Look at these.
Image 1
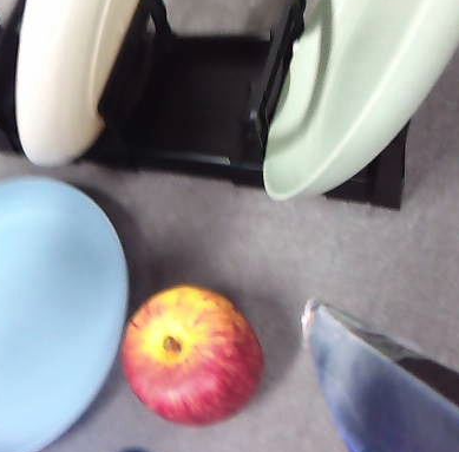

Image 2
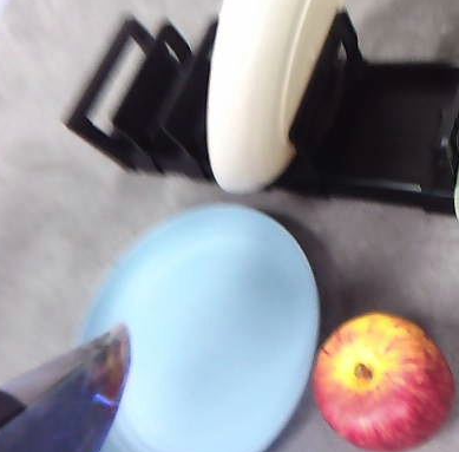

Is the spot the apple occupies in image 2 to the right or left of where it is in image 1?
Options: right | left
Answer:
right
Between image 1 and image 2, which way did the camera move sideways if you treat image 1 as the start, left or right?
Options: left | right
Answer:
left
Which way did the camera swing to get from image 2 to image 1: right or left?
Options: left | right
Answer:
right
